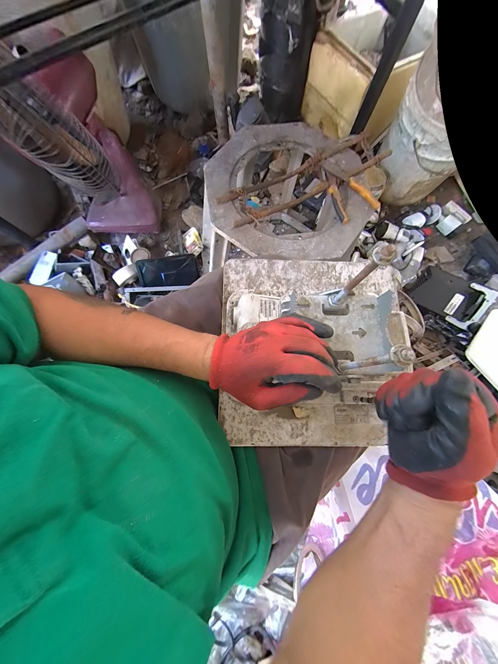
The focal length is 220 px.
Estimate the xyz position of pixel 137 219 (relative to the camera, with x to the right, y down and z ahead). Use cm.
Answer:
(-39.8, -40.1, 79.3)

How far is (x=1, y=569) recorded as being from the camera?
0.411ft

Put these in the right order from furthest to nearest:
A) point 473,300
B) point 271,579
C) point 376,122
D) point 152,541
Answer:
point 376,122, point 473,300, point 271,579, point 152,541

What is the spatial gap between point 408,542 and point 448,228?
44.10 inches

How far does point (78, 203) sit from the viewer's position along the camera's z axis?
92.9cm

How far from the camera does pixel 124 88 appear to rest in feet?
3.47

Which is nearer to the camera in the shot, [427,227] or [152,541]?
[152,541]

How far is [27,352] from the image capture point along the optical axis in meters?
0.22

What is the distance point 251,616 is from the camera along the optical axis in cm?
65.2

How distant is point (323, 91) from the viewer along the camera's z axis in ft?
2.74

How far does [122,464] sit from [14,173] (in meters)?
1.07

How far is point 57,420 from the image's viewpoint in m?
0.17

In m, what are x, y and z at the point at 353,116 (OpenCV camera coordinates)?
(0.369, -0.759, 0.784)

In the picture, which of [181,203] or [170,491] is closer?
[170,491]

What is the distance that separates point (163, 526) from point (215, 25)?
1162 mm

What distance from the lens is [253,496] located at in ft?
1.02

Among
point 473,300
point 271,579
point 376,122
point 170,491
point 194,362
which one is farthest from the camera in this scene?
point 376,122

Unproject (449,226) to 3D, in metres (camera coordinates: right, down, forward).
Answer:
(0.795, -0.419, 0.883)

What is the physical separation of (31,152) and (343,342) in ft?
2.61

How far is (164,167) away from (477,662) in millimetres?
1567

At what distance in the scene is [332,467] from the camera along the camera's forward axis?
0.34 meters

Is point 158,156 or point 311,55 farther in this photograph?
point 158,156

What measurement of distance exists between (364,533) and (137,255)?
34.73 inches
